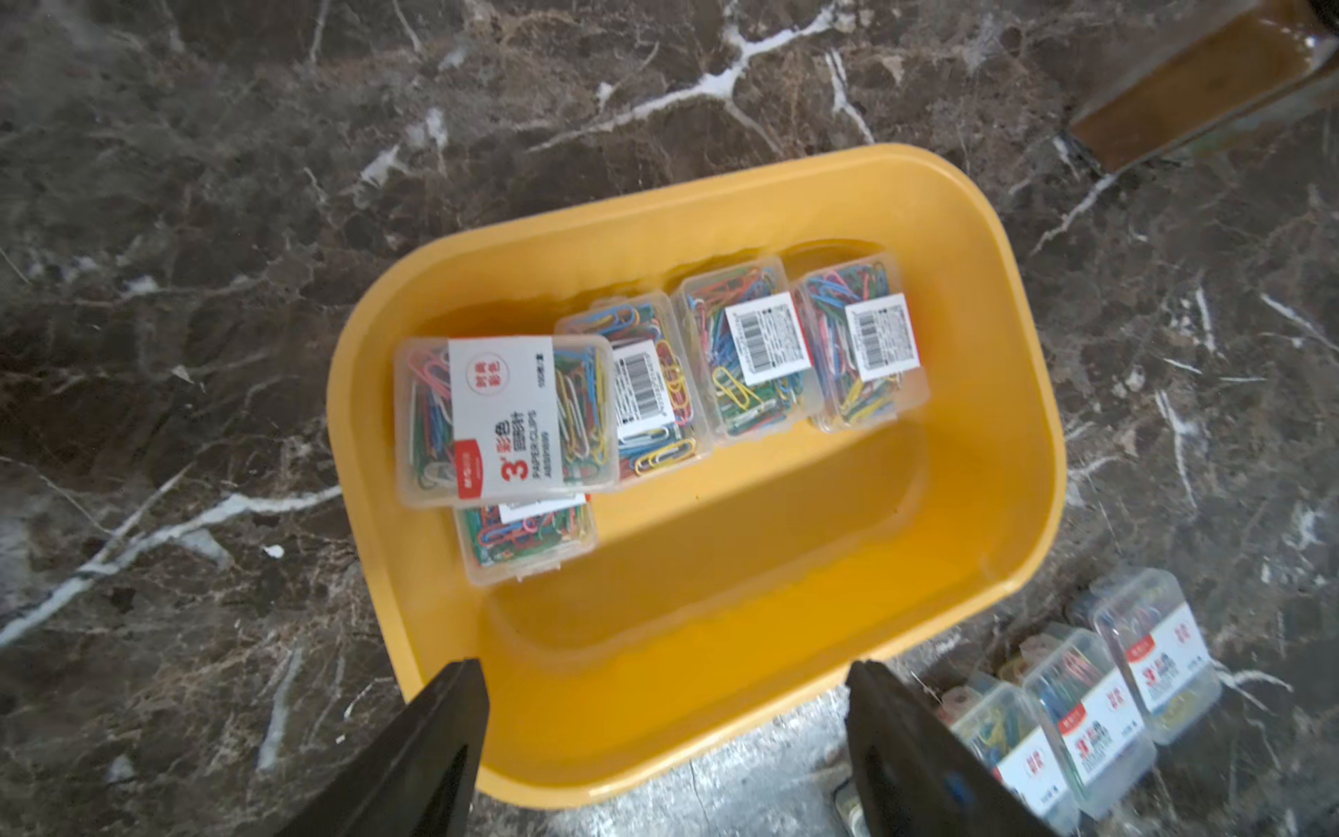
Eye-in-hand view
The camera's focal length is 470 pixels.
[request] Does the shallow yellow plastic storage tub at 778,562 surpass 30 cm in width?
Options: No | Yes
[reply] No
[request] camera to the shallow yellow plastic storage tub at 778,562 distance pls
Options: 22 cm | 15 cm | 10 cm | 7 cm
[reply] 22 cm
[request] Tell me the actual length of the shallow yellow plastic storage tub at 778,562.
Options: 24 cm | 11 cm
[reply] 24 cm
